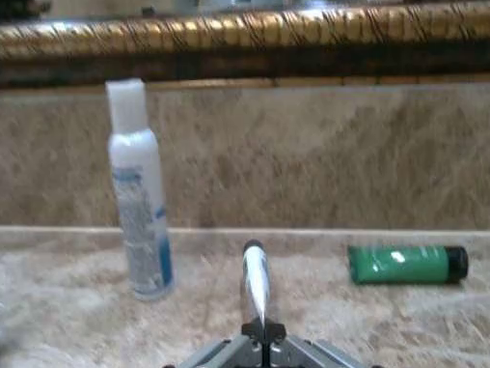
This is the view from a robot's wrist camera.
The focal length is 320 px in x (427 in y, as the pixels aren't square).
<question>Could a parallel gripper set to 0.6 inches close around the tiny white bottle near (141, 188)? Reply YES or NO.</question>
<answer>NO</answer>
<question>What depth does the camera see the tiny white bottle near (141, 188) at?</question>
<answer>0.250 meters</answer>
